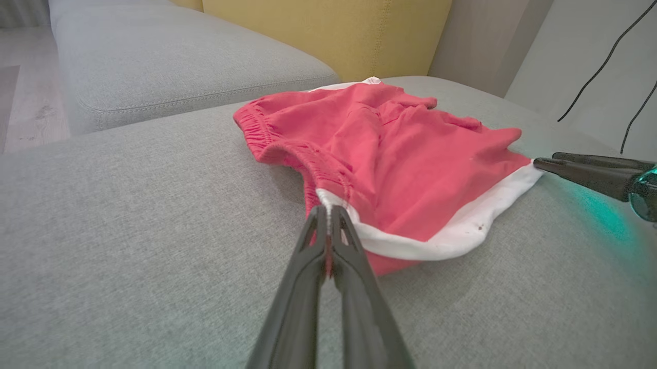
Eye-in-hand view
From the camera, how far is the yellow back cushion at (329, 31)? Round it.
about 0.68 m
Tell me if the garment at (400, 164) is nearer to the camera than 0.09 m. True or false?
false
How much further away from here is the point at (105, 76) than the point at (600, 334)? Round it.
about 0.26 m
Which would the camera see as farther away: the point at (220, 177) or the point at (439, 274)?
the point at (220, 177)
What's the distance to the point at (212, 325) from the camera position? Round it.
about 0.12 m
Report the point-to-point distance between the point at (458, 196) and the yellow back cushion at (329, 31). Round it.
about 0.67 m
What's the camera's distance to the point at (458, 196)? Round it.
about 0.19 m
What's the range from the camera to the point at (185, 79)? Round it.
about 0.44 m
